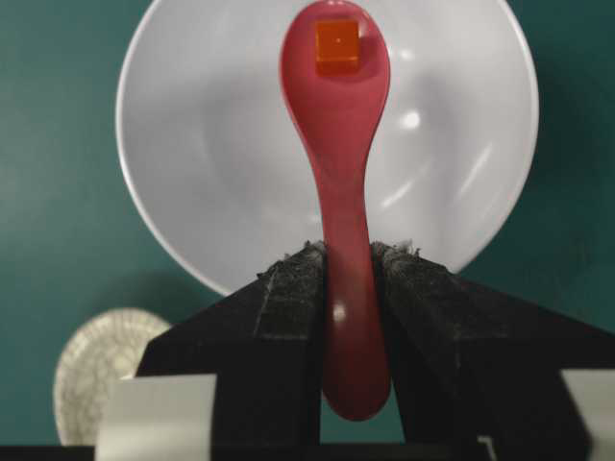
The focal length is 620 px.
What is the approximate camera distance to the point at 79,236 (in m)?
0.293

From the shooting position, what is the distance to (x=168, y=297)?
28.6cm

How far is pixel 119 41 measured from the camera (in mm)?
304

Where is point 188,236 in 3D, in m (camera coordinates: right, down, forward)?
(-0.042, -0.001, 0.230)

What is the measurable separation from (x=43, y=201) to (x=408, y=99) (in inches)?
6.95

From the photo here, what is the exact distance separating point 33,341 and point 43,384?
2.0 cm

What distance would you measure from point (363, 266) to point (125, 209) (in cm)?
17.4

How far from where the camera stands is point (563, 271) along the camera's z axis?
0.906 feet

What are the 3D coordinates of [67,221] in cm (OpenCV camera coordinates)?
(-11.1, -0.9, 29.4)

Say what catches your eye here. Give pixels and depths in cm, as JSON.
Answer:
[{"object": "red block", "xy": [336, 46], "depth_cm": 16.2}]

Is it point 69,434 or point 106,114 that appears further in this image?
point 106,114

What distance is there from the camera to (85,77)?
0.303 metres

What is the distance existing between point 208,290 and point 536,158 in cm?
16.1

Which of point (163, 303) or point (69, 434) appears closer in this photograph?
point (69, 434)

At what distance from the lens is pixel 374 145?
0.278m

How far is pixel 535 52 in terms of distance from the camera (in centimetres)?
28.9

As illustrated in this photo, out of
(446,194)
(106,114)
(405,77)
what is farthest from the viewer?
(106,114)

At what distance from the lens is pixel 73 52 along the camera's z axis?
305 millimetres
